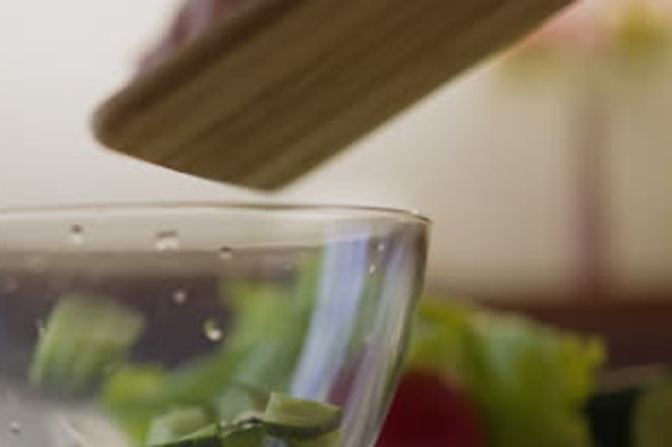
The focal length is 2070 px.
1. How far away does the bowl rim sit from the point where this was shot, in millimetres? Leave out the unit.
652
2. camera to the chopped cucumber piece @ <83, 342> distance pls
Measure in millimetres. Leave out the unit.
650
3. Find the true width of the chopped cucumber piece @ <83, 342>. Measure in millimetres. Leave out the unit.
26
